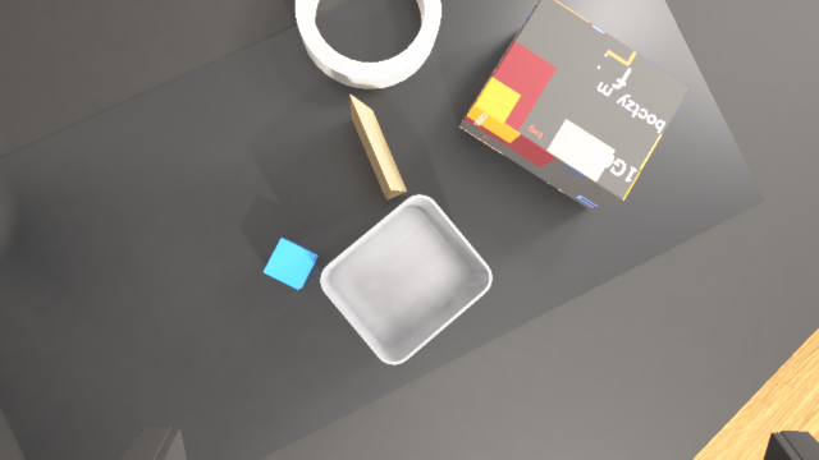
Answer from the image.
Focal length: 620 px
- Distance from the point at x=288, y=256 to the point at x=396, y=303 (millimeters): 82mm
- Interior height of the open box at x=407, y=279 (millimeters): 66mm
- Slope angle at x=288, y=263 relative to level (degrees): 0 degrees
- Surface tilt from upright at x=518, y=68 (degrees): 90 degrees
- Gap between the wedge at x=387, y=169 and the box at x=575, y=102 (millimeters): 52mm
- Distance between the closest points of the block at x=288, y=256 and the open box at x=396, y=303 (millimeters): 11mm
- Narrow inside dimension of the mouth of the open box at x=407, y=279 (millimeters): 70mm
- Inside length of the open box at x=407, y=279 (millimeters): 81mm
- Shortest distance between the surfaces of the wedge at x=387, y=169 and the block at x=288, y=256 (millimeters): 61mm
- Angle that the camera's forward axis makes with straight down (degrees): 5 degrees
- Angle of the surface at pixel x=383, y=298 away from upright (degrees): 90 degrees
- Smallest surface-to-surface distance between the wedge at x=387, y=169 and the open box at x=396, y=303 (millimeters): 9mm
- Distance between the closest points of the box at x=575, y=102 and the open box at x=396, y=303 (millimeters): 64mm
